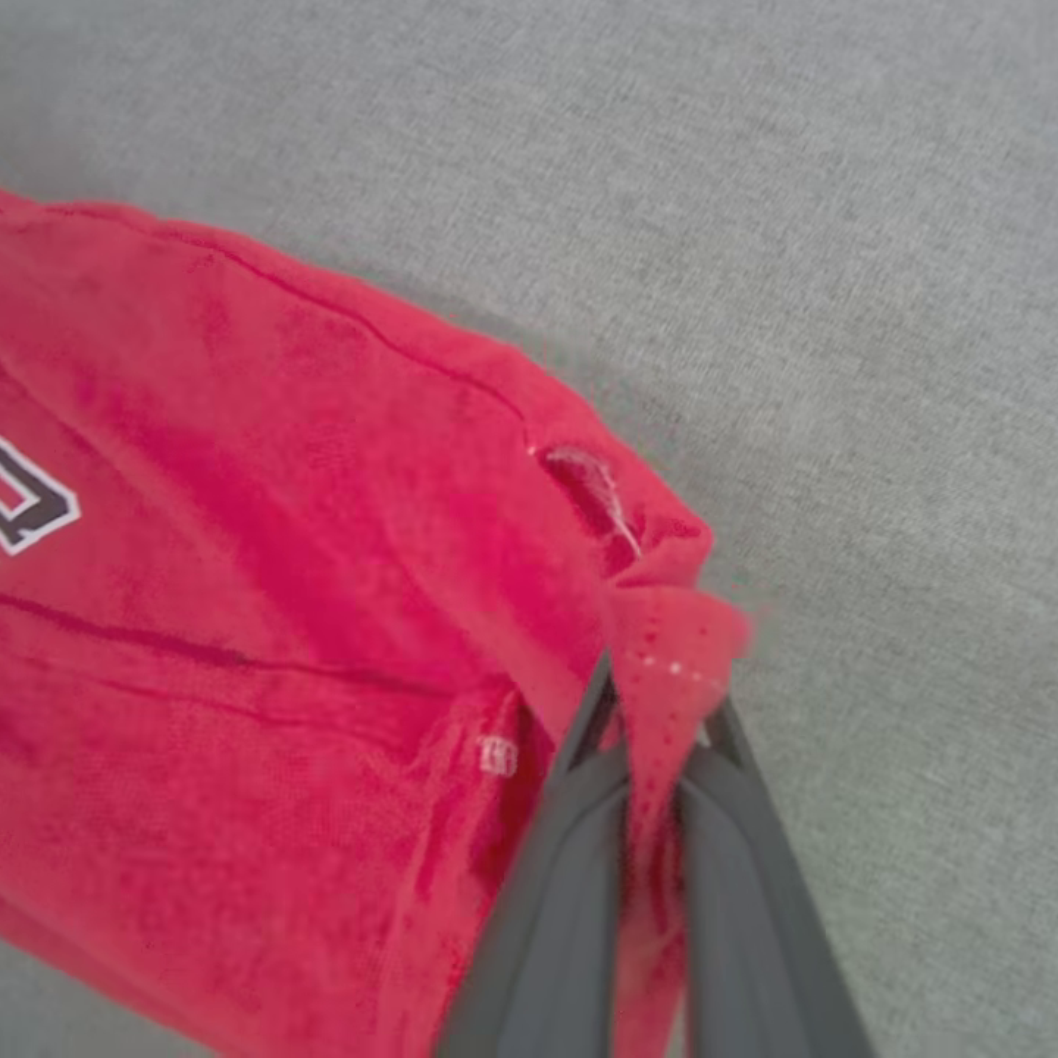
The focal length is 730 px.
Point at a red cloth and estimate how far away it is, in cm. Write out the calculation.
Pixel: (212, 559)
Opposite edges: (6, 940), (299, 263)
Span in the image = sqrt((299 - 6)^2 + (940 - 263)^2) = 738 px
Real span: about 18.0 cm
Distance from the camera = focal length * real span / span in the image = 730 * 18.0 / 738 = 17.8 cm
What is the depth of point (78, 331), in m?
0.192
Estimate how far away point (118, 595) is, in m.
0.182
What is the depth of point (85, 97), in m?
0.224
